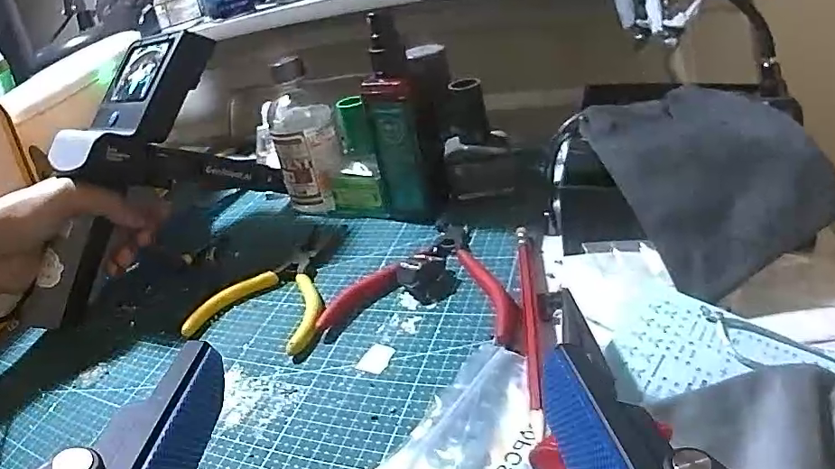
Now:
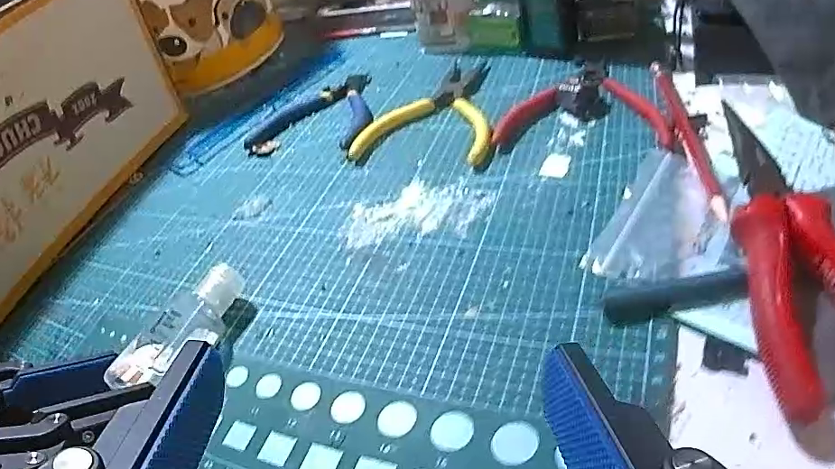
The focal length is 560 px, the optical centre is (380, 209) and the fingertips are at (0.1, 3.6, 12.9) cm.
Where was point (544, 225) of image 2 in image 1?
[343, 432]
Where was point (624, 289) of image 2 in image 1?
out of view
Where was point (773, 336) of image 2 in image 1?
out of view
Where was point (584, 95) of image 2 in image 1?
[425, 273]
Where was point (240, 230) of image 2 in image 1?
[76, 399]
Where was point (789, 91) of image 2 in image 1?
[665, 260]
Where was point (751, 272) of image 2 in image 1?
out of view
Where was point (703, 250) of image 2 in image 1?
out of view
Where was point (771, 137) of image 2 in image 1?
[633, 322]
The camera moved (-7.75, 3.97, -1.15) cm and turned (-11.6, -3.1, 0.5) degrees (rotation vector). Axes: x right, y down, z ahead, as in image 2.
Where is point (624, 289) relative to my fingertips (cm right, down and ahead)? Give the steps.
Match in image 1: out of view, so can't triangulate
Depth ~ 19.8 cm
Right of the camera ~ 9.3 cm
Down from the camera ~ 3.1 cm
Offset = (right, down, depth) - fingertips = (9.3, 3.1, 19.8) - (0.1, 3.6, 12.9) = (9.2, -0.5, 6.9) cm
Between the fingers? no
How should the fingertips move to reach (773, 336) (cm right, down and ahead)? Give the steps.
Match in image 1: out of view, so can't triangulate
Depth ~ 14.8 cm
Right of the camera ~ 13.0 cm
Down from the camera ~ 4.2 cm
Offset = (right, down, depth) - fingertips = (13.0, 4.2, 14.8) - (0.1, 3.6, 12.9) = (12.9, 0.6, 1.9) cm
Between the fingers? no
